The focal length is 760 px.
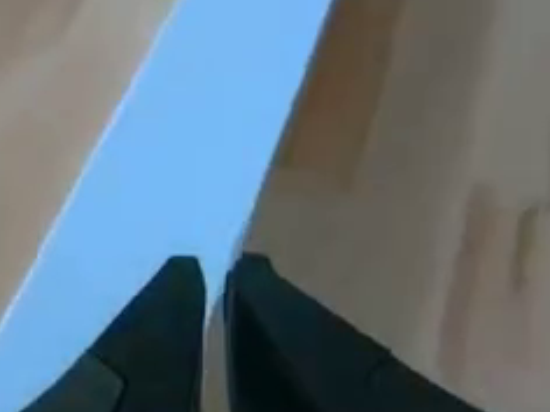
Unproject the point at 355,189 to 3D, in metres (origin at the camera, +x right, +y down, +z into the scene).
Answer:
(0.030, -0.007, 0.314)

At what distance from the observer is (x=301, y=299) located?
93 mm

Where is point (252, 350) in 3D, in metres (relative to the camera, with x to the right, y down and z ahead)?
(-0.003, 0.016, 0.087)

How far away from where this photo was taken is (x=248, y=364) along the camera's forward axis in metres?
0.089

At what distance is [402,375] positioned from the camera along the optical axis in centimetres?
7.4

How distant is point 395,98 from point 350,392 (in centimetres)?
28.5

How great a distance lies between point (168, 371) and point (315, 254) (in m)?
0.224

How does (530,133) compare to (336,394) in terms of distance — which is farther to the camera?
(530,133)

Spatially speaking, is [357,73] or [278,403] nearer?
[278,403]

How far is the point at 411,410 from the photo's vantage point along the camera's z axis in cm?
6.7

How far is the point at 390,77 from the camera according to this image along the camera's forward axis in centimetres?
35.0

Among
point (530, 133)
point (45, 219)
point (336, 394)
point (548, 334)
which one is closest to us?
point (336, 394)

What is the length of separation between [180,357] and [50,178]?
8.47 inches

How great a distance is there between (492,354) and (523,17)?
182mm

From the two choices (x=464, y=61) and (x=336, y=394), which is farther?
(x=464, y=61)

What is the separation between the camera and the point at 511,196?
13.25 inches

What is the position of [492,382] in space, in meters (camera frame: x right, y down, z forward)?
(0.075, 0.063, 0.291)

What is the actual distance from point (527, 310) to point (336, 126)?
0.334 ft

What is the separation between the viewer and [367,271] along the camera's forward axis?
0.975 ft

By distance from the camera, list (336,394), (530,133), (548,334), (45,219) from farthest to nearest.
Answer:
(530,133)
(548,334)
(45,219)
(336,394)

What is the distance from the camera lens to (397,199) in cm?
31.8

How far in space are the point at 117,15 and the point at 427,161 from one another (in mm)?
147

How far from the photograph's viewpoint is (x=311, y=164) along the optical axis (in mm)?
314
